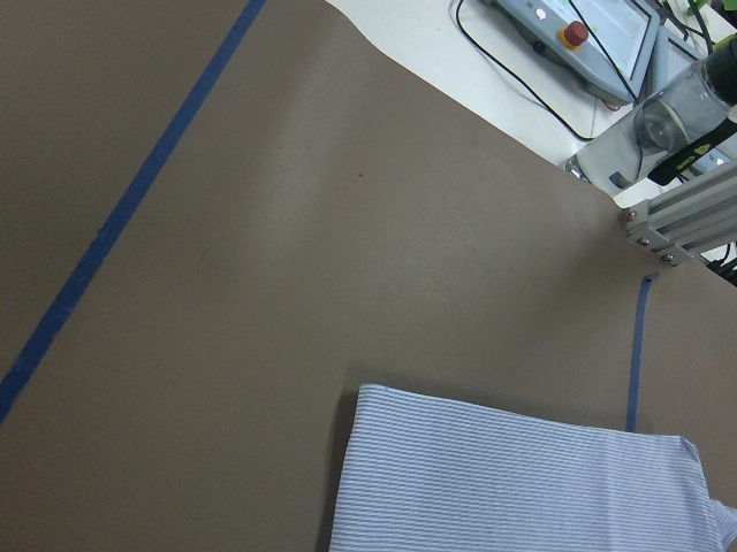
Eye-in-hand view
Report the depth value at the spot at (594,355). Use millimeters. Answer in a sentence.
The estimated depth of the spot at (594,355) from the camera is 428 millimeters.

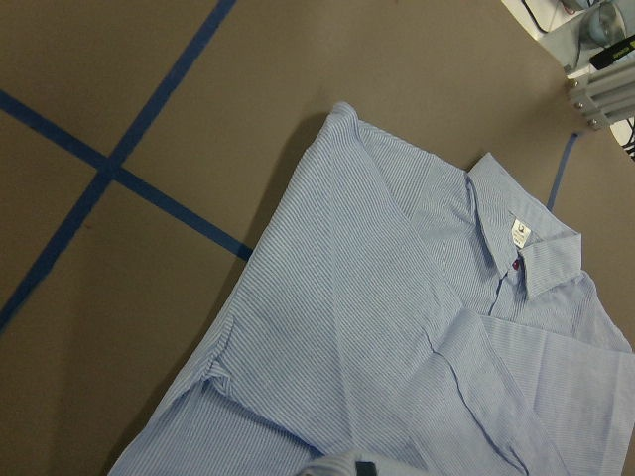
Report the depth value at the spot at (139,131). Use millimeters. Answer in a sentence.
The estimated depth of the spot at (139,131) from the camera is 310 millimeters.

